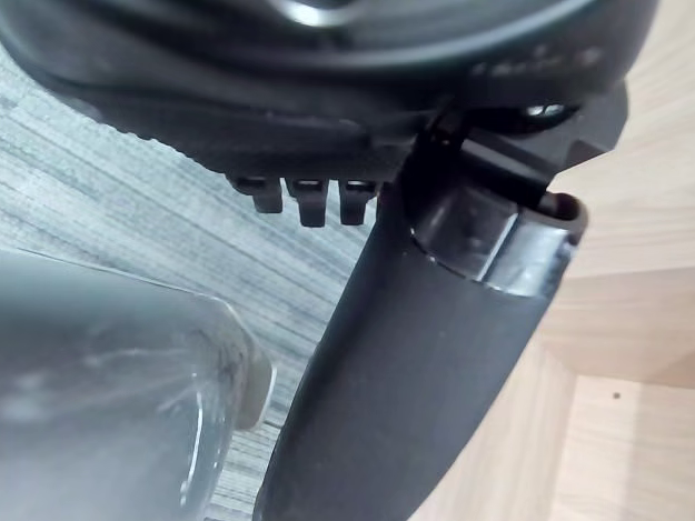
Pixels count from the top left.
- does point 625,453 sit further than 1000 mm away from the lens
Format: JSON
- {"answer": false}
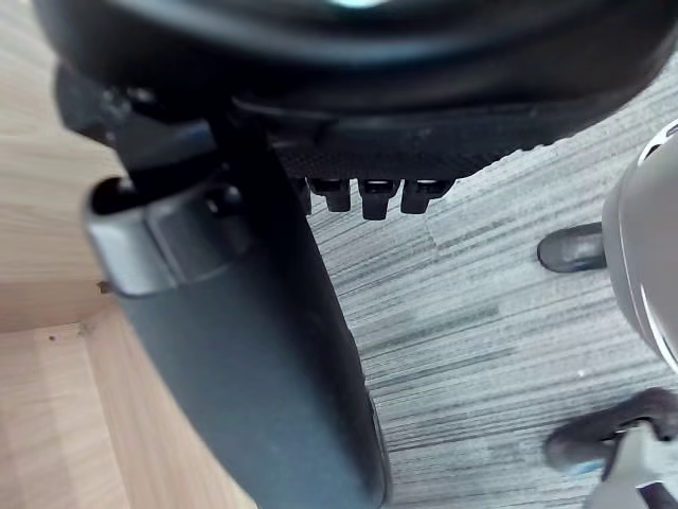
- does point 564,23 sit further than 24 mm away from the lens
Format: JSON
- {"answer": true}
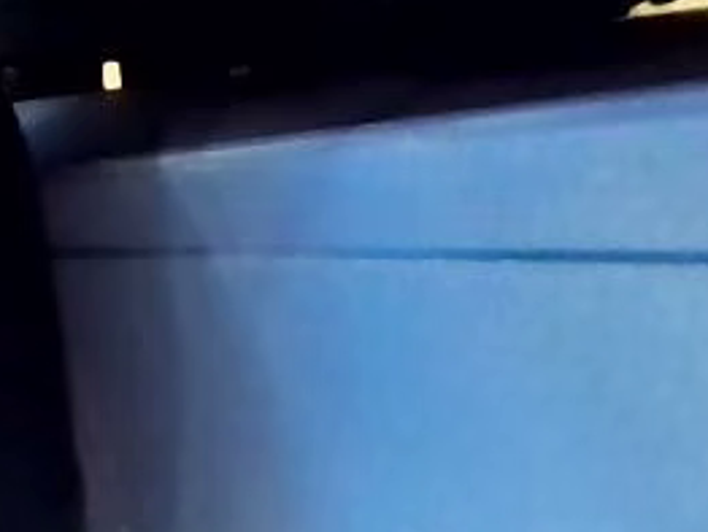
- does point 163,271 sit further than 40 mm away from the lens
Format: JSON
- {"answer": true}
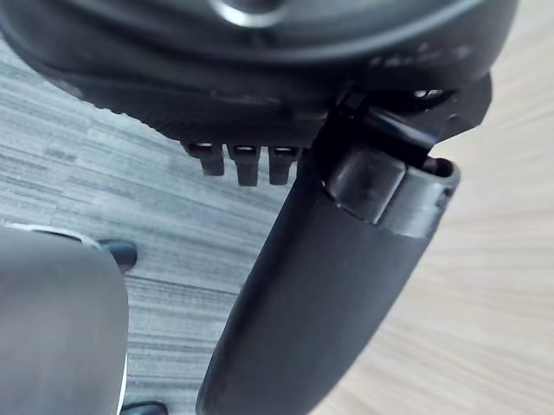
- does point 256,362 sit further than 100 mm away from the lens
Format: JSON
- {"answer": false}
